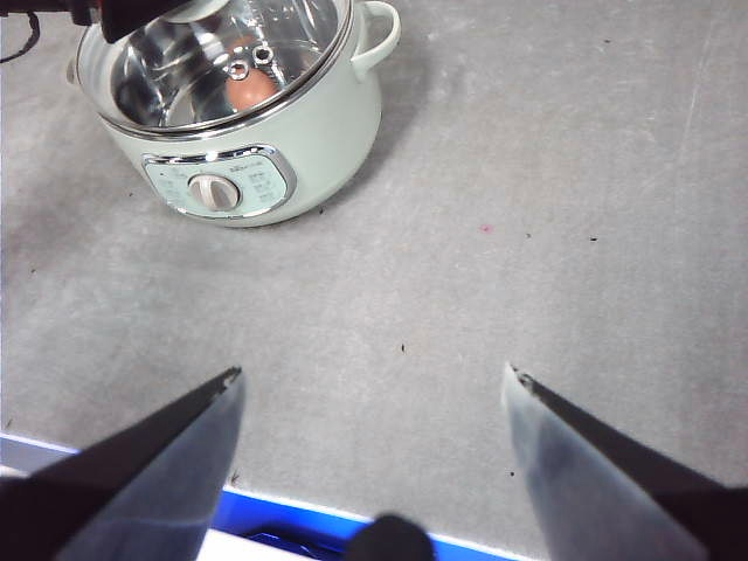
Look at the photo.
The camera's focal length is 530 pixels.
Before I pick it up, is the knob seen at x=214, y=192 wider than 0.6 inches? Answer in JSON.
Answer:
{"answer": true}
